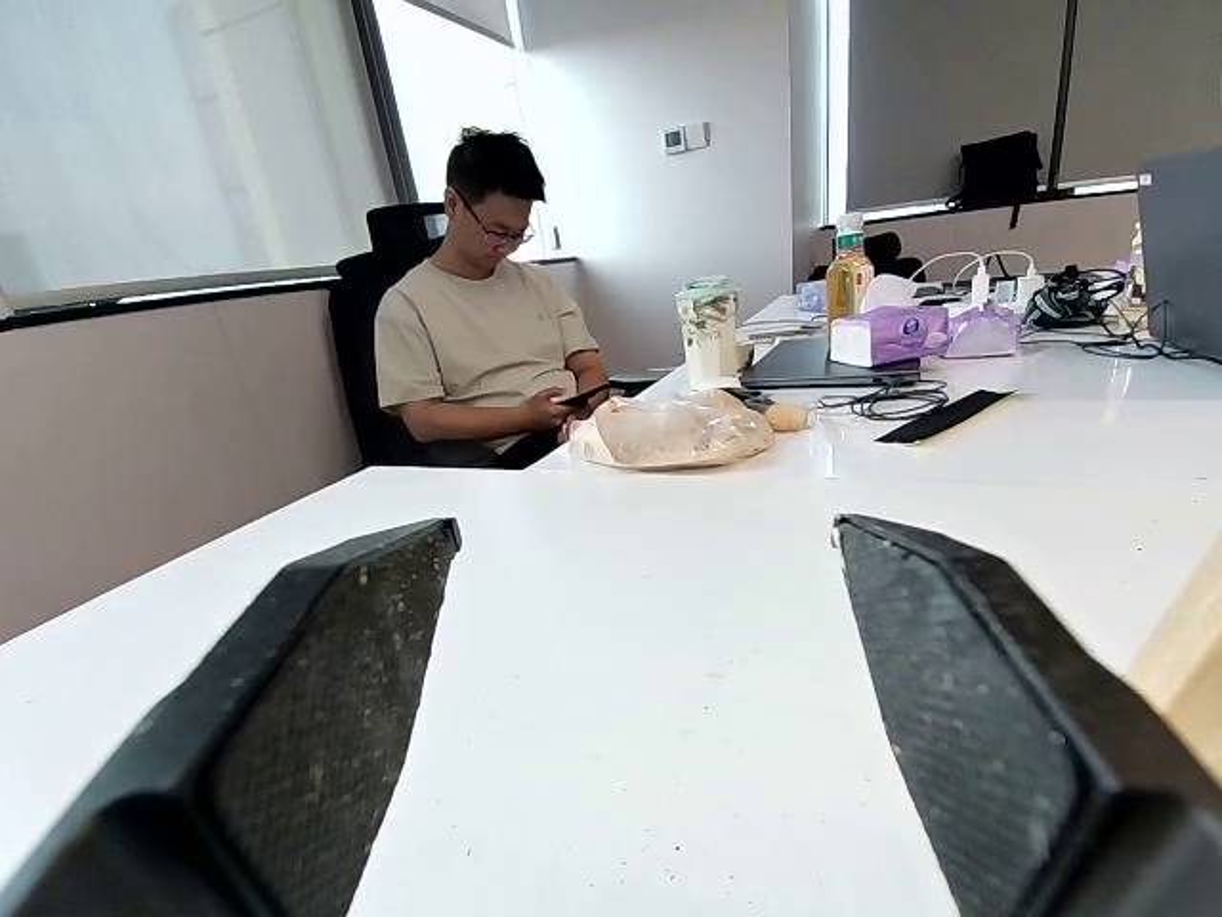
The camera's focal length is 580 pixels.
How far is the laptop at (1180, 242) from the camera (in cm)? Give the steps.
True span ~ 22.4 cm
Edge pixels: (1180, 155), (1180, 346)
Apparent span = 346 - 155 = 191 px
Distance from the camera = focal length * true span / apparent span = 580 * 22.4 / 191 = 68.0 cm
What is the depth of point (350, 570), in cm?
7.0
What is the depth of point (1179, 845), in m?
0.042
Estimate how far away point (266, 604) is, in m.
0.065
